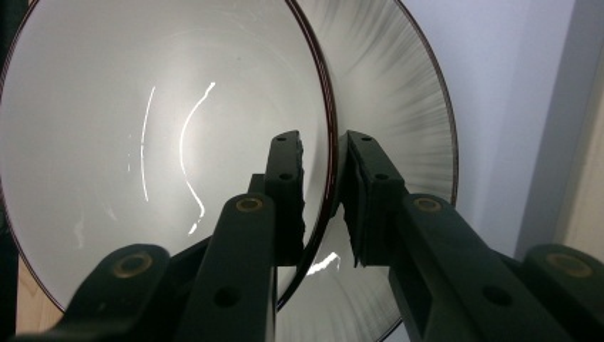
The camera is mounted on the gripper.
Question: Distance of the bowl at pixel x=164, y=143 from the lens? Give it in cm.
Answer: approximately 15.8 cm

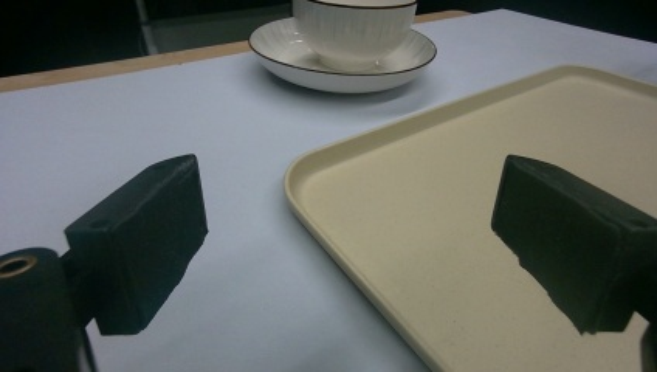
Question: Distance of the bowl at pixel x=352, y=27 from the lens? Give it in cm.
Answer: approximately 27.4 cm

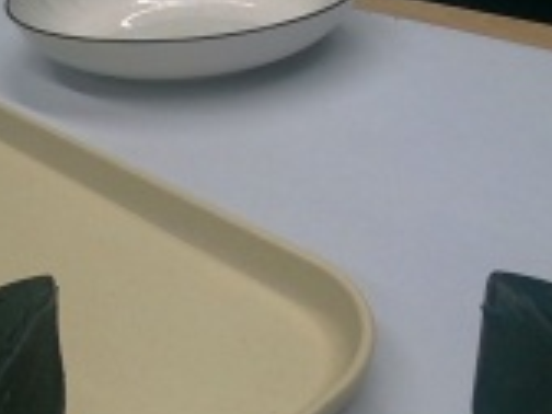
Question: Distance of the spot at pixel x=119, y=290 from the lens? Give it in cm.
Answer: approximately 20.4 cm

